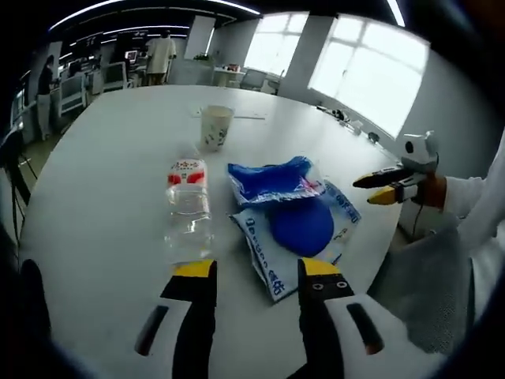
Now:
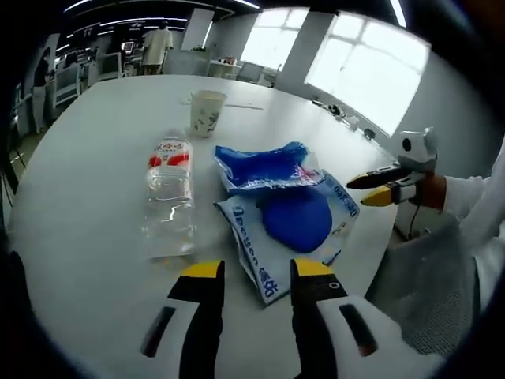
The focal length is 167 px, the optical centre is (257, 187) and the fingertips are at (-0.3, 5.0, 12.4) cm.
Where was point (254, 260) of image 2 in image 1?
[264, 264]
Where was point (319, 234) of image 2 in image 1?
[321, 239]
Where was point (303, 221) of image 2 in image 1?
[307, 229]
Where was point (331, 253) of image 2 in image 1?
[332, 256]
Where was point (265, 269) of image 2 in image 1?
[274, 271]
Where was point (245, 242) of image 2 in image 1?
[256, 248]
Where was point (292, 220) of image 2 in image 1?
[297, 228]
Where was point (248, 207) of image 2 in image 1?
[258, 218]
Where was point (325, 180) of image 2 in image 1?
[327, 190]
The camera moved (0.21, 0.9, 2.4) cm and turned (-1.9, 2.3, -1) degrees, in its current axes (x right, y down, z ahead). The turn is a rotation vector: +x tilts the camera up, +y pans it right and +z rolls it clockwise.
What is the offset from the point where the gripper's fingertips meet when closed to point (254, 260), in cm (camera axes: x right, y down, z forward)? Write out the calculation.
Match in image 1: (264, 264)
Lens distortion: small
With the camera's turn undone = (264, 264) rotated by (1.9, -2.3, 1) degrees = (256, 257)
Parallax in y = 257 - 260 = -3 px, too small to triangulate
Estimated depth ≈ 13.8 cm
Right of the camera ≈ -0.3 cm
Down from the camera ≈ 6.5 cm
From the fingertips = (right, down, depth) - fingertips = (-0.3, 6.5, 13.8) - (-0.3, 5.0, 12.4) = (0.0, 1.5, 1.4) cm
Between the fingers? maybe
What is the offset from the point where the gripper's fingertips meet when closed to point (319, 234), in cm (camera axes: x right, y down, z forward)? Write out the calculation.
Match in image 1: (321, 239)
Lens distortion: small
With the camera's turn undone = (321, 239) rotated by (1.9, -2.3, 1) degrees = (312, 233)
Parallax in x = 312 - 319 = -7 px, too small to triangulate
Estimated depth ≈ 18.6 cm
Right of the camera ≈ 7.4 cm
Down from the camera ≈ 5.6 cm
From the fingertips = (right, down, depth) - fingertips = (7.4, 5.6, 18.6) - (-0.3, 5.0, 12.4) = (7.7, 0.6, 6.2) cm
Between the fingers? no
